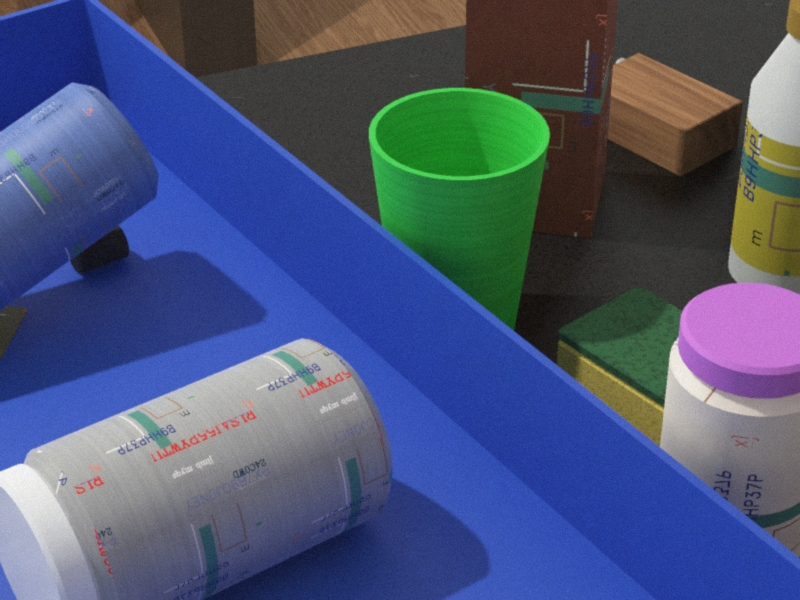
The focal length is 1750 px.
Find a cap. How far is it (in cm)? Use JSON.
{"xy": [102, 251], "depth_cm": 89.6}
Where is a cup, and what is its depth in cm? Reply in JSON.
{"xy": [463, 210], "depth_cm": 78.2}
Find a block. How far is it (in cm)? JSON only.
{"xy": [670, 115], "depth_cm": 97.6}
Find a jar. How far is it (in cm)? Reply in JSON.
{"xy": [740, 401], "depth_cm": 66.6}
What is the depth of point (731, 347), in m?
0.67
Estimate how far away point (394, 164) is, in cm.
78.1
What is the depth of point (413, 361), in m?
0.82
